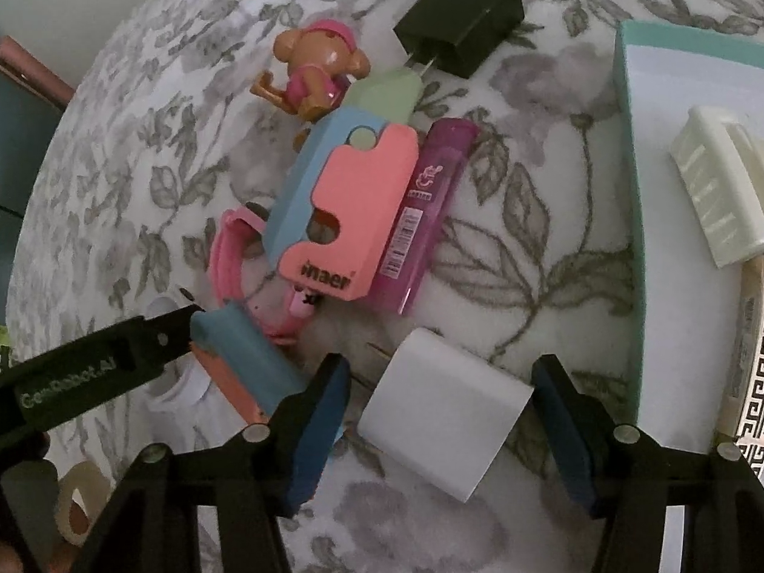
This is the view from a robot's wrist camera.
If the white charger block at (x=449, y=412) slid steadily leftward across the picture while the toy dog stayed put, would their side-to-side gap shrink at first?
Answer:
Yes
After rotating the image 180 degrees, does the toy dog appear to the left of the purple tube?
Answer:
No
